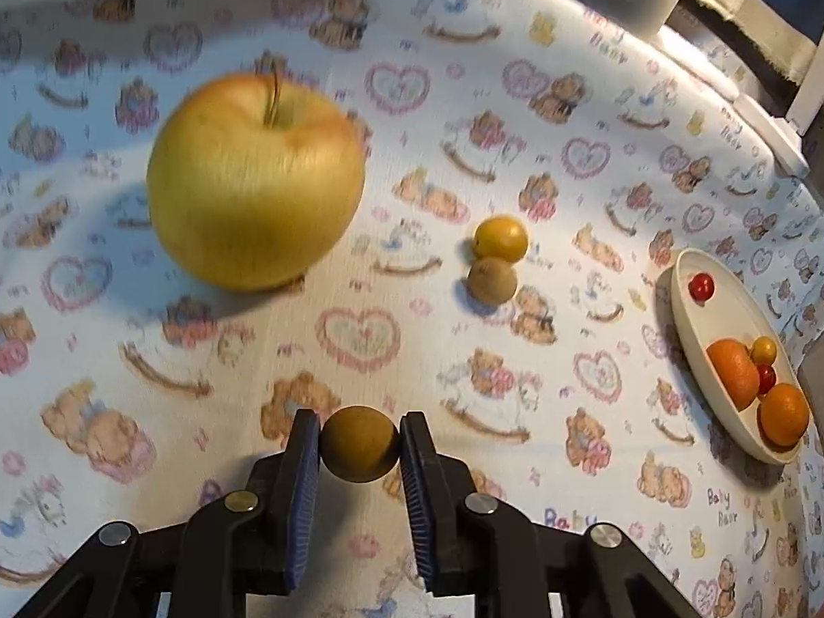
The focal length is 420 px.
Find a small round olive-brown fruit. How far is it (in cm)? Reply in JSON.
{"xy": [359, 444], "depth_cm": 11.0}
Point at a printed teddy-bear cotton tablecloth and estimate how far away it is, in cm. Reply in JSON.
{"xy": [16, 337], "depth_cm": 13.5}
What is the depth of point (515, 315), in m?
0.204
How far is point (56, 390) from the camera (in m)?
0.129
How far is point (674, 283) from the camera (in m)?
0.229
